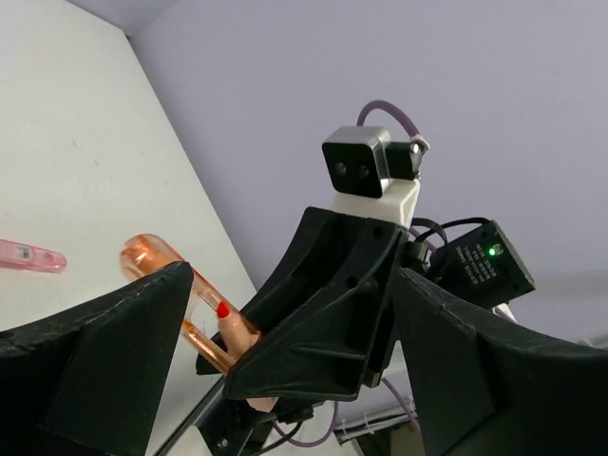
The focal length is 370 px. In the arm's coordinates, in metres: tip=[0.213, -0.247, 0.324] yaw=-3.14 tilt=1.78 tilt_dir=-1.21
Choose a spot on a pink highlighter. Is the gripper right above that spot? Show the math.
Pink highlighter: pixel (17, 256)
Where the gripper would land: left of the picture
Offset right in the picture ≈ -0.055 m (measured parallel to the ground, though from here the point appears right of the landing spot)
Offset up in the picture ≈ 0.185 m
Picture right, in the arm's axes = (cos(yaw), sin(yaw)) = (cos(-3.14), sin(-3.14)) = (-1.000, -0.002)
Picture up, in the arm's axes = (-sin(yaw), cos(yaw)) = (0.002, -1.000)
Move = offset right × picture right + offset up × picture up = -0.055 × (-1.000, -0.002) + 0.185 × (0.002, -1.000) = (0.055, -0.185) m
Goal = tip + move = (0.213, -0.247) + (0.055, -0.185) = (0.268, -0.432) m
Length of the move = √(0.055² + (-0.185)²) = 0.193 m
Lined up (within 0.02 m)? 0.193 ≥ 0.02, so no
